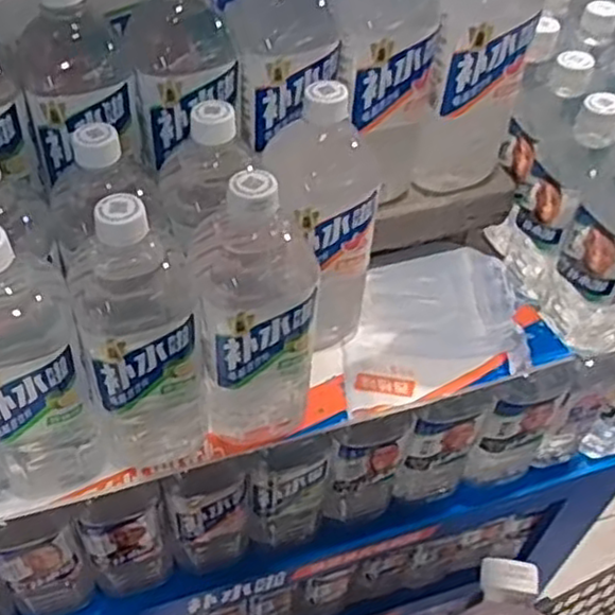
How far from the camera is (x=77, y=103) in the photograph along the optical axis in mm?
501

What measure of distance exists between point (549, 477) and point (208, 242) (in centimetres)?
56.6

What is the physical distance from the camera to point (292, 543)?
0.744m

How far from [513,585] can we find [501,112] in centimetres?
40.3

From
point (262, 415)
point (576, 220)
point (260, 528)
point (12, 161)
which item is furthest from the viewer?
point (260, 528)

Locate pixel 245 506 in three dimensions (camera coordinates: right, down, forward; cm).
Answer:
(-6.1, 19.3, 68.4)

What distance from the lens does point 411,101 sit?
0.612 meters

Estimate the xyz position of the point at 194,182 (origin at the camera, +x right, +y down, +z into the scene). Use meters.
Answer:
(-0.082, -0.088, 0.518)

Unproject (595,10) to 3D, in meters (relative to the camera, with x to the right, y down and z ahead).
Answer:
(0.255, -0.267, 0.723)

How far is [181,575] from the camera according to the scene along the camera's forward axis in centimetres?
71.9

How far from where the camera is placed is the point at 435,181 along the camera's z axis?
2.292 feet

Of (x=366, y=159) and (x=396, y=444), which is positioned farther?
(x=396, y=444)

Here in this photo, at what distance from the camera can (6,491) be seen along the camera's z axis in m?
0.518

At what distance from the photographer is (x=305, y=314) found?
476 millimetres

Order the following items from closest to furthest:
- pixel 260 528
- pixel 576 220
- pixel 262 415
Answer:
pixel 262 415
pixel 576 220
pixel 260 528

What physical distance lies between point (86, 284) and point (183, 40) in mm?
250

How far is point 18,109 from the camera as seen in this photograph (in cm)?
50.3

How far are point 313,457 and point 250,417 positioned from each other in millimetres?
112

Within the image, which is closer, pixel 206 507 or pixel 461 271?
pixel 206 507

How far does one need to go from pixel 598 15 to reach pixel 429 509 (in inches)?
20.09

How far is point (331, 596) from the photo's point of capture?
89.3cm

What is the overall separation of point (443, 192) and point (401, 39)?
16.1 centimetres

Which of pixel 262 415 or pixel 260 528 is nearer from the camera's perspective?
pixel 262 415
